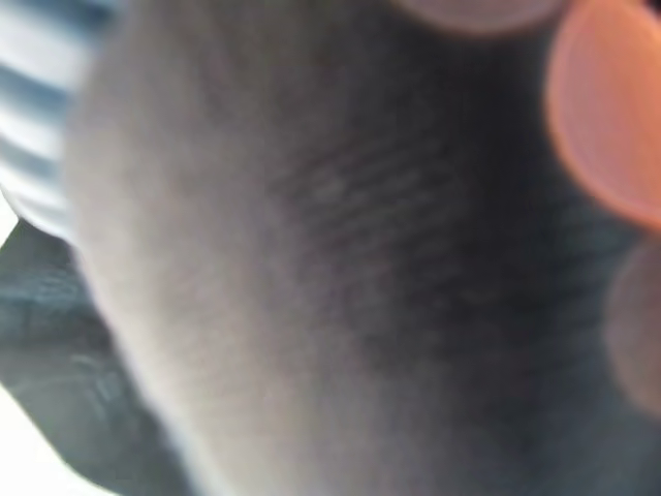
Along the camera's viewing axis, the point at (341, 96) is 6.2 centimetres out.
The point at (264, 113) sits 6.8 centimetres from the camera.
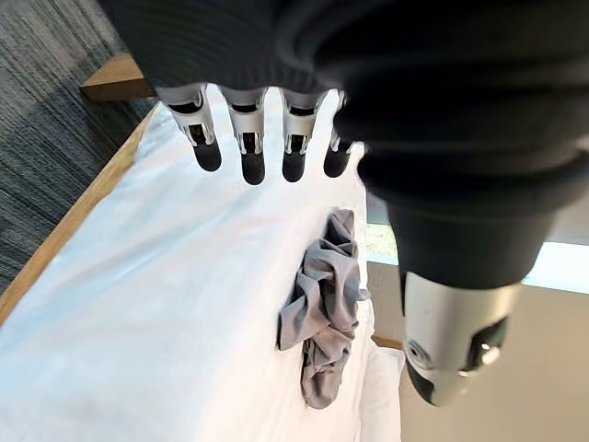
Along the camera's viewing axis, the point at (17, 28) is 59.2 centimetres out.
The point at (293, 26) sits 5.5 centimetres from the camera.
